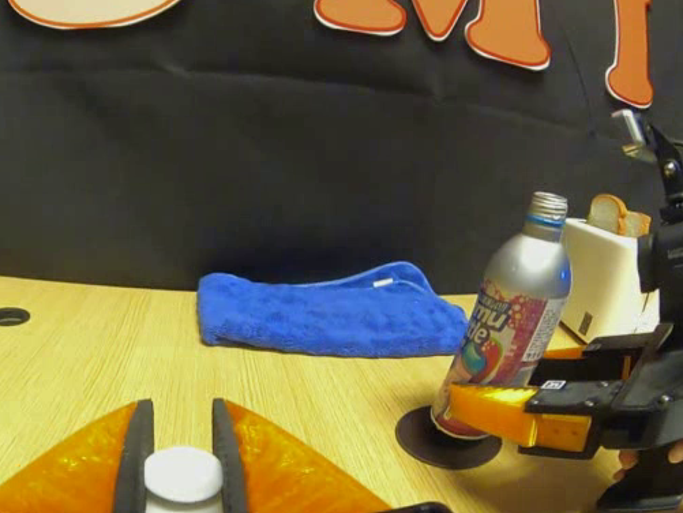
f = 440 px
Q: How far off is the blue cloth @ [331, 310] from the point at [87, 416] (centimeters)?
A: About 29.3 cm apart.
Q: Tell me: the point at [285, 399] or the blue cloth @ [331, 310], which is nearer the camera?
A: Closer: the point at [285, 399]
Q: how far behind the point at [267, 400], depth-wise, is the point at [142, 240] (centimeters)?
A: Just about 15.3 cm.
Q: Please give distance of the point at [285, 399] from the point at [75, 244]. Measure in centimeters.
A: Best guess: 35.7 cm.
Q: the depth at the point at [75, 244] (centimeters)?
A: It's 48.5 cm away.
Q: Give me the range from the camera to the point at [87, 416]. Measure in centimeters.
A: Close to 27.3 cm.
